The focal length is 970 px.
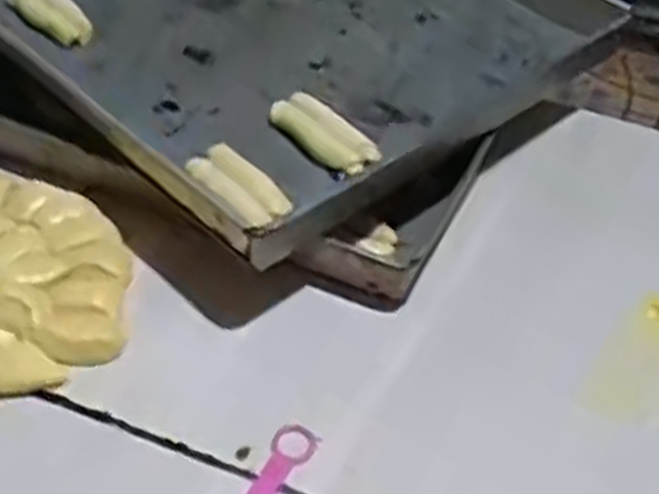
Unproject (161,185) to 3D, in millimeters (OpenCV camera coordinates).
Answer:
(-124, -46, 719)

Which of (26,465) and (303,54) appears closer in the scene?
(26,465)

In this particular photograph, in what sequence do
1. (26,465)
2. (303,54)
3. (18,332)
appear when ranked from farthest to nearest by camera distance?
1. (303,54)
2. (18,332)
3. (26,465)

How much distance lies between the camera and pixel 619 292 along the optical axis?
90.4 centimetres

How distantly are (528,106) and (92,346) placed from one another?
41.8cm

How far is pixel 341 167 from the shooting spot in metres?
0.76

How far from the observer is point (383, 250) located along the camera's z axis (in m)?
0.76

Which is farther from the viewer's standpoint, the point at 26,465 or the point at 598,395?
the point at 598,395

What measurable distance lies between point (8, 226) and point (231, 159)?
0.594 feet

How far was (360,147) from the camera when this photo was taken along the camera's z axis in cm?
75.2

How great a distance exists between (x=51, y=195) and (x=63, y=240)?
2.18 inches

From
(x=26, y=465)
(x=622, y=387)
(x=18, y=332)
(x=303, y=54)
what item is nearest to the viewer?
(x=26, y=465)

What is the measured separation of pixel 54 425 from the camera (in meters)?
0.63

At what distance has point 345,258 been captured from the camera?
0.71 meters

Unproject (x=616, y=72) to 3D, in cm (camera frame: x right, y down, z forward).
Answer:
(78.3, -47.5, 264.5)

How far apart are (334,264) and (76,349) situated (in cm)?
19.3

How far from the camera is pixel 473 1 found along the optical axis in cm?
97.6

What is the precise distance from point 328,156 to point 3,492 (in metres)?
0.34

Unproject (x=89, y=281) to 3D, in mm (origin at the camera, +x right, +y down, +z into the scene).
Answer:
(-173, 25, 701)

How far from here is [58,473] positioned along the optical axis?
0.61 m

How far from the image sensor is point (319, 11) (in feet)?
3.05

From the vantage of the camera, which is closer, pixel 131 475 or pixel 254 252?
pixel 131 475

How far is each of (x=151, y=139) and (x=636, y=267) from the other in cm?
45.6
